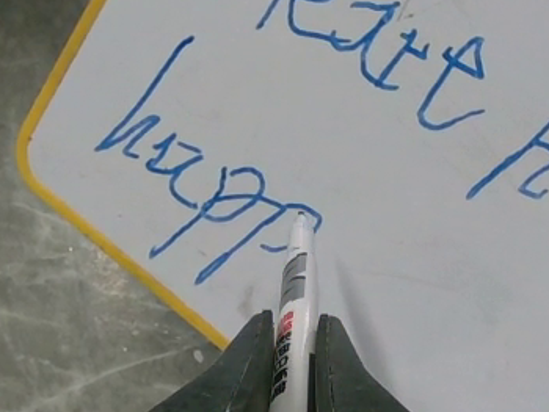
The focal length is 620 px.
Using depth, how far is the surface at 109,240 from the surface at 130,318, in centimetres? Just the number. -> 13.1
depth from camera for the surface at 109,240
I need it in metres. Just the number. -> 0.281
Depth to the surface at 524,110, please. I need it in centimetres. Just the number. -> 22.7
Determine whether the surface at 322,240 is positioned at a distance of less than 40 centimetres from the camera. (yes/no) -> yes
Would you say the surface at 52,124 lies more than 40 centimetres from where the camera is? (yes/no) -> no
